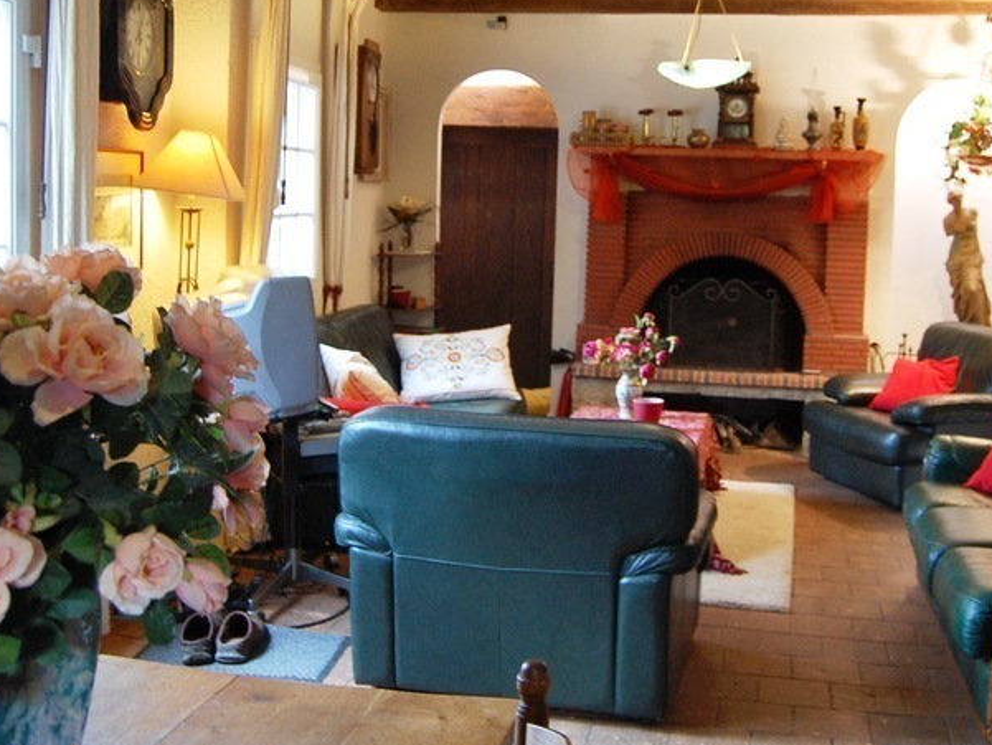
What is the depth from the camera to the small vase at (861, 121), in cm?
759.7
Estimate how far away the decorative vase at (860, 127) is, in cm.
759.7
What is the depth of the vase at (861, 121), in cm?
759.7
